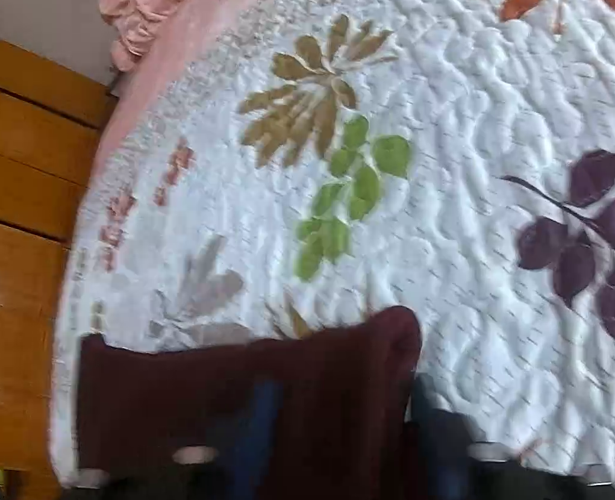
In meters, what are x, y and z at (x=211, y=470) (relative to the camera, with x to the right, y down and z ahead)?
(-0.022, 0.046, 0.067)

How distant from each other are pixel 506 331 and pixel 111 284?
45.7 centimetres

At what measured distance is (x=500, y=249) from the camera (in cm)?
12.7

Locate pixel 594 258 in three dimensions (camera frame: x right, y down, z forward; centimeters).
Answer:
(9.9, 0.0, 10.0)

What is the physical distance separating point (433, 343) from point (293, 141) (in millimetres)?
162

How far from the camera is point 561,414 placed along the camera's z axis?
3.64 inches

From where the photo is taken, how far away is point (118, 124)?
0.841m

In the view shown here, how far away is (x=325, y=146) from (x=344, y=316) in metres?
0.105

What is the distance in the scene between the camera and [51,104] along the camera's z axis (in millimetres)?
1756

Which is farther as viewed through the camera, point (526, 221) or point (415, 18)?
point (415, 18)

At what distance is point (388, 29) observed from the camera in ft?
0.690

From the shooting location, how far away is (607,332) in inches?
3.54

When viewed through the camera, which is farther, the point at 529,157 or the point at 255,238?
the point at 255,238

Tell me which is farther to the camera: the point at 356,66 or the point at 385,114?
the point at 356,66

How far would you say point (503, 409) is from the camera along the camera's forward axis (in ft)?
0.354

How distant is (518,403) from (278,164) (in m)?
0.200

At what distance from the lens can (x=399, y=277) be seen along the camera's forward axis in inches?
6.12

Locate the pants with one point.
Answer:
(280, 371)
